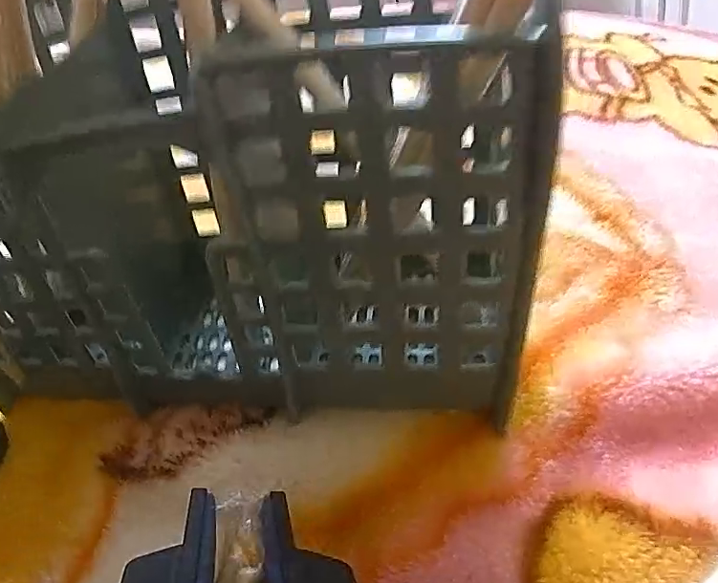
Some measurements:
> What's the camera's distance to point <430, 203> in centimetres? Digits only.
11.8
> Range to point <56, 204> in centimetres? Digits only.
12.1
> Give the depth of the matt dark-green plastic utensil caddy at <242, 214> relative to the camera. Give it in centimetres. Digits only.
11.9
